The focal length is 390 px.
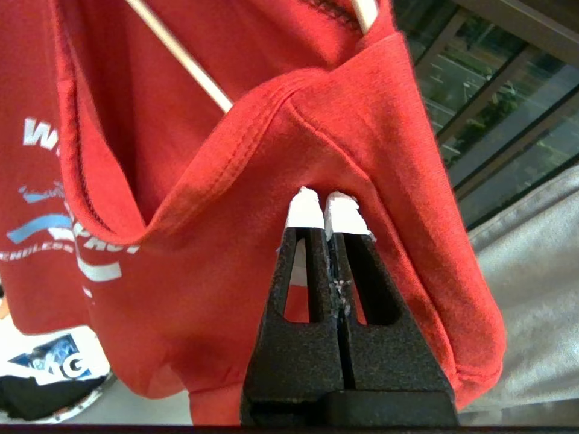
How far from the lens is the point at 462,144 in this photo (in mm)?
825

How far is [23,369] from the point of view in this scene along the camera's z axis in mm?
771

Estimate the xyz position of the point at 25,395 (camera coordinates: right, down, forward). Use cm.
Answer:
(-53.2, 35.9, 77.4)

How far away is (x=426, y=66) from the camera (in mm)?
647

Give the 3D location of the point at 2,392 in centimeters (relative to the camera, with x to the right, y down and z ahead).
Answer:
(-57.4, 35.1, 76.7)

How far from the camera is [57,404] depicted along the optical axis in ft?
2.561

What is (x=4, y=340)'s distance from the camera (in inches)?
30.65

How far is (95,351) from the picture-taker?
80.9 centimetres

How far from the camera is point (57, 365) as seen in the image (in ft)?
2.583

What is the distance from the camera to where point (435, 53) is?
0.628 metres

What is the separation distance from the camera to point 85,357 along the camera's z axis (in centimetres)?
80.4
